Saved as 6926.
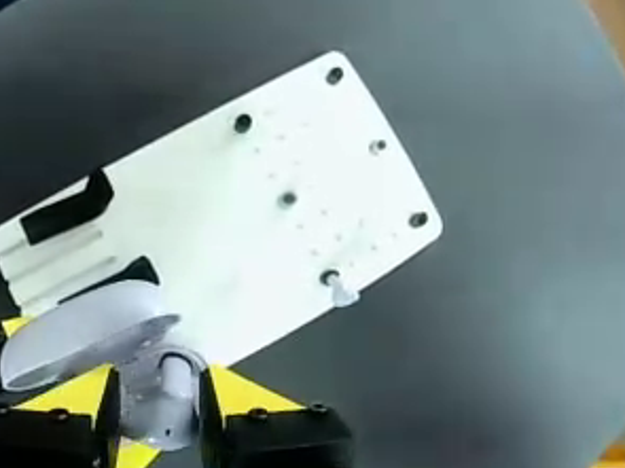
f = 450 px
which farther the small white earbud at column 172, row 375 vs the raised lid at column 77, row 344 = The small white earbud.
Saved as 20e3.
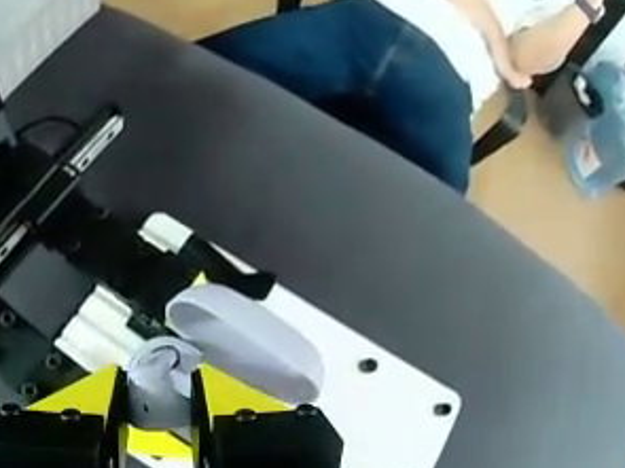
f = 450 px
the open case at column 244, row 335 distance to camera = 5 in.
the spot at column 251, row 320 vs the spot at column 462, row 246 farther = The spot at column 462, row 246.
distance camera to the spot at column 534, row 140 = 70 in.
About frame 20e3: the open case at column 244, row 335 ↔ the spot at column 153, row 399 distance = 1 in.
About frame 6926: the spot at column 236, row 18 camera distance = 12 in.
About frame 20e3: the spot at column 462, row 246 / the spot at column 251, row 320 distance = 14 in.
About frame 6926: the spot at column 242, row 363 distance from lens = 12 in.
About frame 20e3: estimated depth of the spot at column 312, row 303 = 14 in.
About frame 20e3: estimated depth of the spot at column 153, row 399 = 4 in.
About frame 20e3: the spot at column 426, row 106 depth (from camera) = 32 in.
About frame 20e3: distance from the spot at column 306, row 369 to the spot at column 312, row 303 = 9 in.
